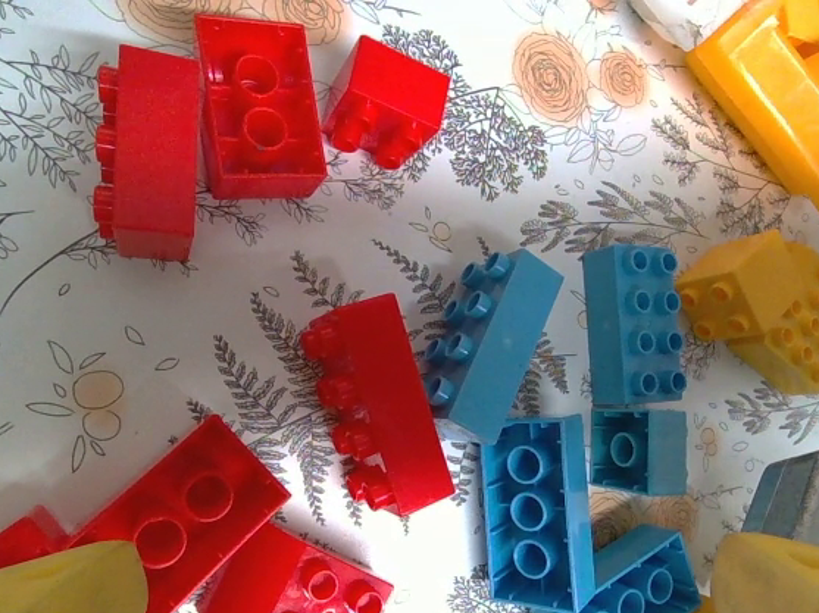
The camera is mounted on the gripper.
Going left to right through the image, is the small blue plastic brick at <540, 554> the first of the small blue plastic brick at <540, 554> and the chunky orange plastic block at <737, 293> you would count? yes
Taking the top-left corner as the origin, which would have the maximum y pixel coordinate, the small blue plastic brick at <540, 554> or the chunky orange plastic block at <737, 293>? the small blue plastic brick
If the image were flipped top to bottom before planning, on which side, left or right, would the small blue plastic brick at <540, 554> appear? right
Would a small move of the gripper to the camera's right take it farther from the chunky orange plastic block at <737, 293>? no
